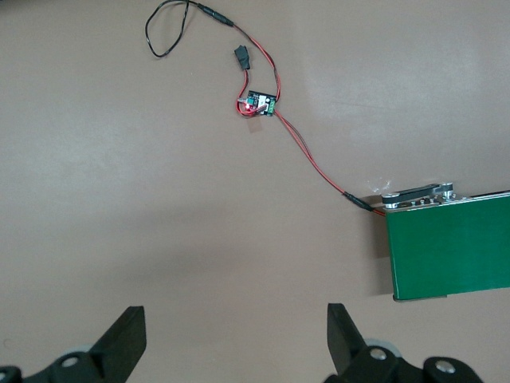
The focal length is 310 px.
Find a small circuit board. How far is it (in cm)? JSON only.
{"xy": [256, 100], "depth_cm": 53.0}
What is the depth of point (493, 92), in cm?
51.1
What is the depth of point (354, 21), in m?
0.510
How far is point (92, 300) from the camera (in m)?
0.619
